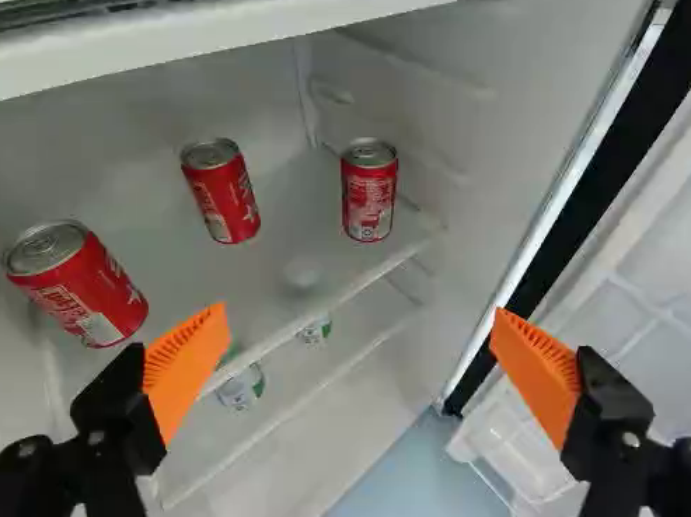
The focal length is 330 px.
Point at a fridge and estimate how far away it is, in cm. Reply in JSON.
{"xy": [96, 32], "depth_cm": 11.5}
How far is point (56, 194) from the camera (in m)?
0.345
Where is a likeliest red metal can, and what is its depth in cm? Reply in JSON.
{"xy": [370, 159], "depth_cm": 31.8}
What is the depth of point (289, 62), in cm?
43.9
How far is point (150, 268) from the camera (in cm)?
35.0
